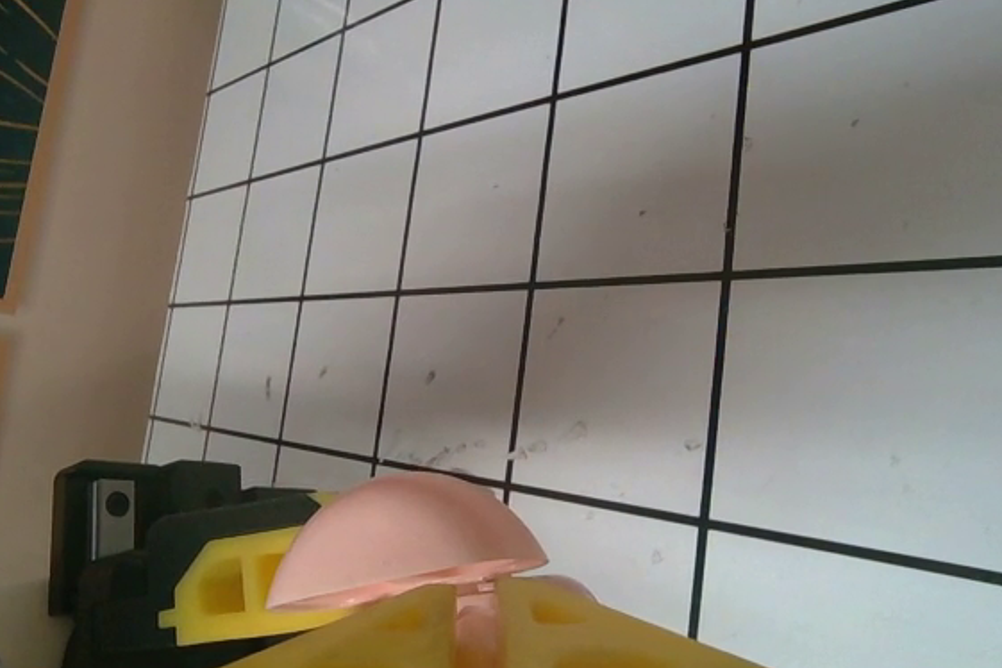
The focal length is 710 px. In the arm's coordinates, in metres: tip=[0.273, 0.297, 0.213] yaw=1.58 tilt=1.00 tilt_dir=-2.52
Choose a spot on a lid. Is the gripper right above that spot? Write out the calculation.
Lid: pixel (402, 531)
Spot straight below the gripper: (877, 583)
Error right in the image ≈ -0.011 m
Error up in the image ≈ 0.012 m
Image right, in the arm's axes = (cos(yaw), sin(yaw)) = (cos(1.58), sin(1.58)) = (-0.009, 1.000)
Image up, in the arm's axes = (-sin(yaw), cos(yaw)) = (-1.000, -0.009)
Move = error right × image right + error up × image up = -0.011 × (-0.009, 1.000) + 0.012 × (-1.000, -0.009) = (-0.012, -0.011) m
New position = tip + move = (0.273, 0.297) + (-0.012, -0.011) = (0.261, 0.286) m
Length of the move = √((-0.012)² + (-0.011)²) = 0.016 m
Lined up (within 0.02 m)? 0.016 < 0.02, so yes
